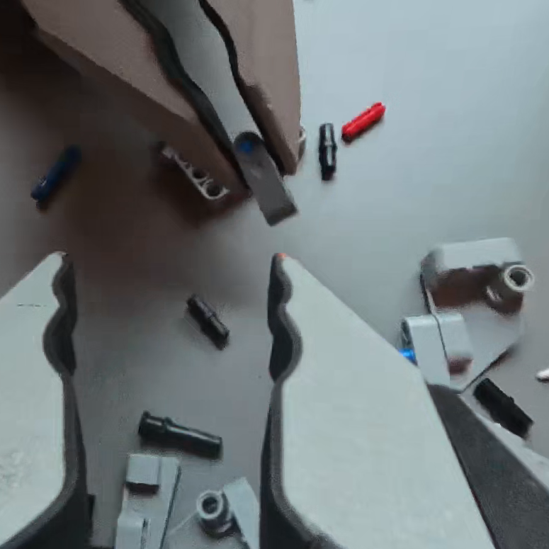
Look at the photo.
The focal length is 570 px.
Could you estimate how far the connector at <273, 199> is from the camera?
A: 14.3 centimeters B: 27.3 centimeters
A
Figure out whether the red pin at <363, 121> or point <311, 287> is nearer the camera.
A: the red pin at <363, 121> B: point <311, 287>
B
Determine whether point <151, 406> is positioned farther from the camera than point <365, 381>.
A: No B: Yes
B
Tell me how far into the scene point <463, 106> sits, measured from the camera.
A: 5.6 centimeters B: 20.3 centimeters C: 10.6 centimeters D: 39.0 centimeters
B
